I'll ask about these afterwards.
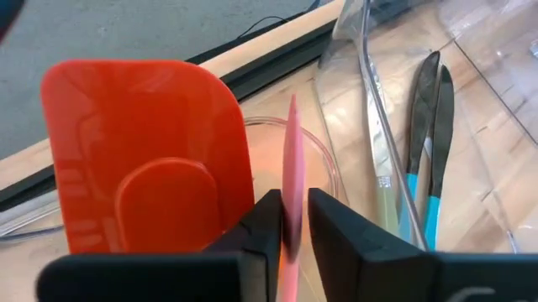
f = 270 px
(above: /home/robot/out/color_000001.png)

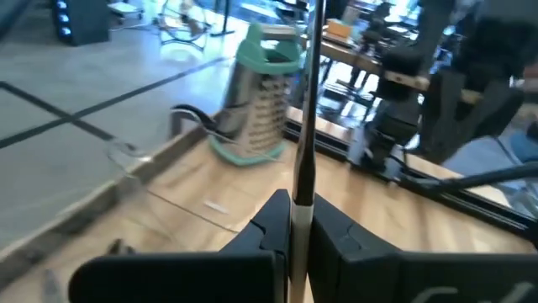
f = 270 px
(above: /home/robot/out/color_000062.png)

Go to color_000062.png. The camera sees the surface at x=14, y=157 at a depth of 147.1 cm.
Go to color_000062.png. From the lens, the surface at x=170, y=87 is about 254.4 cm away.
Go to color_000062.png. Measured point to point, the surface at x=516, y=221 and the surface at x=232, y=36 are 429.1 cm apart.
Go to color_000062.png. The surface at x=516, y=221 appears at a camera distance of 58.2 cm.
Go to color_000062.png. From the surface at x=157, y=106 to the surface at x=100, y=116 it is 43.1 cm.
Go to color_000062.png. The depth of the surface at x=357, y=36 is 193.9 cm.
